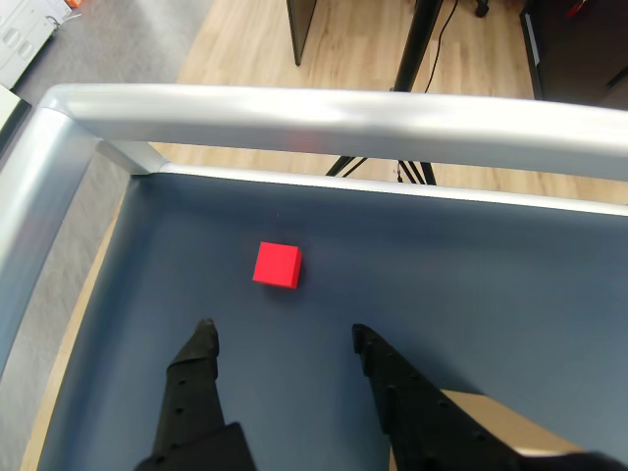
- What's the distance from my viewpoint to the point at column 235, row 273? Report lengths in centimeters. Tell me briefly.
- I'd say 18.3 cm.
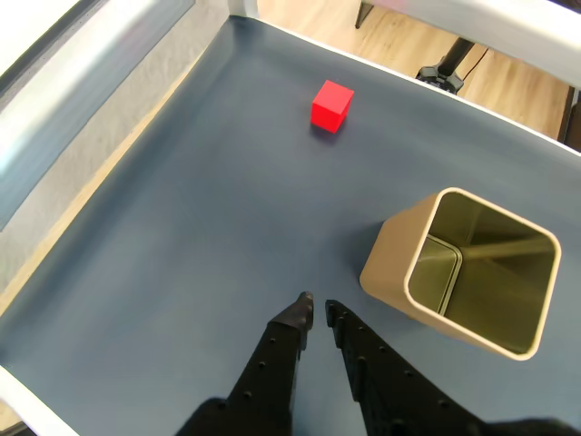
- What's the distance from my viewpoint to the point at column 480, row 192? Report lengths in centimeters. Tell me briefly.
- I'd say 22.0 cm.
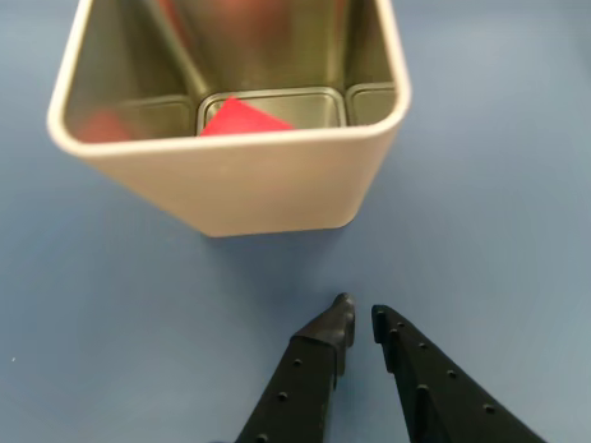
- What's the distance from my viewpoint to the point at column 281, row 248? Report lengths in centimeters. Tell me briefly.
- I'd say 16.3 cm.
